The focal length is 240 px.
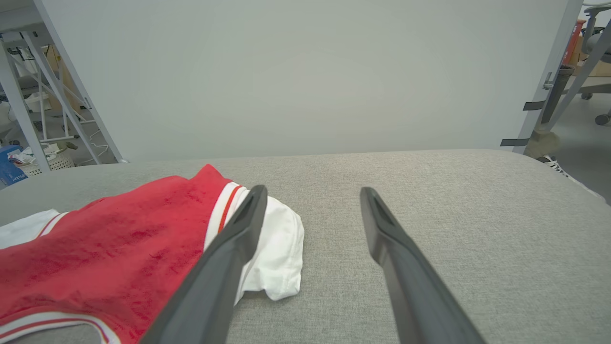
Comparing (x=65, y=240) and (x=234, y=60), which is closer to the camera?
(x=65, y=240)

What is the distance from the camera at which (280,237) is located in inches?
8.18

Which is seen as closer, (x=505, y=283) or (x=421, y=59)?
(x=505, y=283)

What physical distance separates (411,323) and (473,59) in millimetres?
604

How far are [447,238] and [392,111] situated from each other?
39.9 cm

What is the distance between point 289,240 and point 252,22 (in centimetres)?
50.1

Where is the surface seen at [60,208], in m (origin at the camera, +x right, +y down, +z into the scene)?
(-0.374, 0.058, 0.344)

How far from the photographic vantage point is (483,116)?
21.41 inches

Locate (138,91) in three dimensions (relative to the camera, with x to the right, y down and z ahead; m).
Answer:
(-0.465, -0.222, 0.645)

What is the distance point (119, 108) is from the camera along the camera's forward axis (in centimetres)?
68.7

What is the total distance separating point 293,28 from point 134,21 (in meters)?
0.389

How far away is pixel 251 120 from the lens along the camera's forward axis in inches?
25.10

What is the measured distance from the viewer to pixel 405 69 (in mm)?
515

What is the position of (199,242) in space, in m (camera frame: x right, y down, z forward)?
(-0.089, 0.062, 0.199)

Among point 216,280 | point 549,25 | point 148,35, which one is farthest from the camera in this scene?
point 148,35

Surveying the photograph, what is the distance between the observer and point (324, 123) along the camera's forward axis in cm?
61.0

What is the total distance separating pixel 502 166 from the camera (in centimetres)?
36.0

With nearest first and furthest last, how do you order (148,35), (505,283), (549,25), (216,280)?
(216,280), (505,283), (549,25), (148,35)

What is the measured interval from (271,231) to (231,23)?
50.9cm

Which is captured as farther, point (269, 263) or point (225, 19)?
point (225, 19)

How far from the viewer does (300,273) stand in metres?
0.209

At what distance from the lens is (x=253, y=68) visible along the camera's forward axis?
1.843 feet

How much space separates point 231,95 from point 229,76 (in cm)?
4.8
